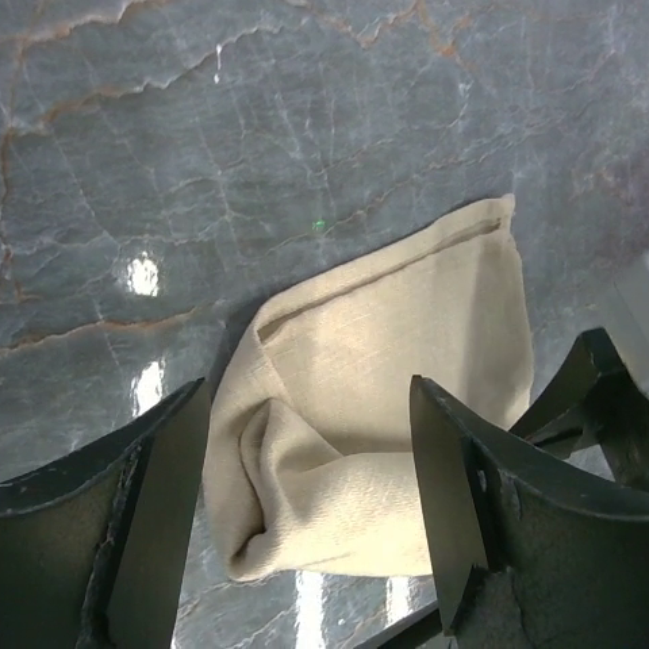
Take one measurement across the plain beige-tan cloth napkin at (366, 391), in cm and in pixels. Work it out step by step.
Actual span ~ 13.4 cm
Edges: (363, 257), (371, 574)
Span in the image = sqrt((371 - 363)**2 + (574 - 257)**2) = 317 px
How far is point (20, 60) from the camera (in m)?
0.146
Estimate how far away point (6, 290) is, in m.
0.153
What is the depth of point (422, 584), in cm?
30.1
